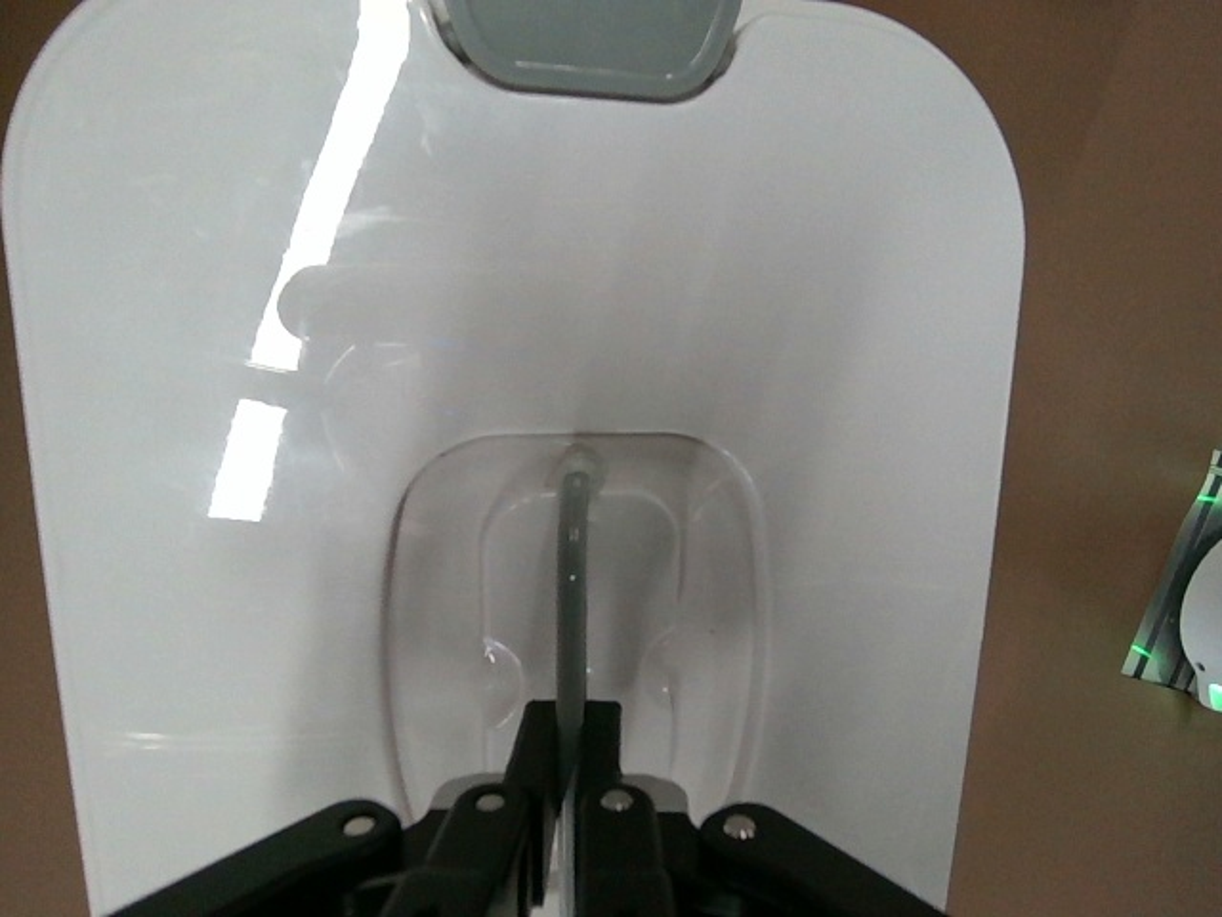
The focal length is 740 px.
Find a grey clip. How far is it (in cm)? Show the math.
Pixel: (592, 42)
Edges: (451, 51), (730, 51)
Size in pixels = 730 - 451 = 279 px
Physical size ≈ 6.6 cm
Distance = focal length · physical size / size in pixels = 740 · 6.6 / 279 = 17.5 cm
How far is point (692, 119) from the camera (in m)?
0.181
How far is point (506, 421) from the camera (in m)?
0.199
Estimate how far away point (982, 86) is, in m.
0.463
